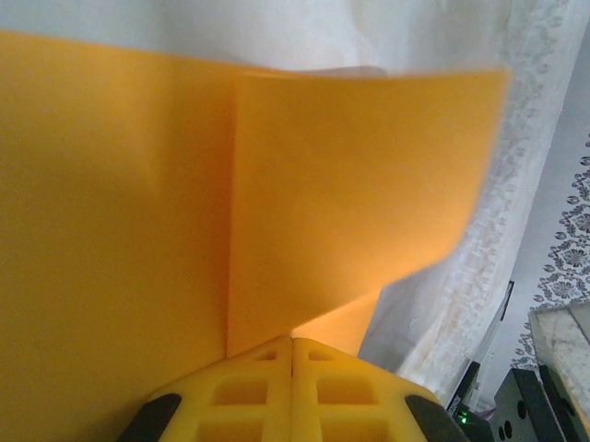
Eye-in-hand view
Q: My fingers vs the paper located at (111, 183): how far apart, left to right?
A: left by 2.6 centimetres
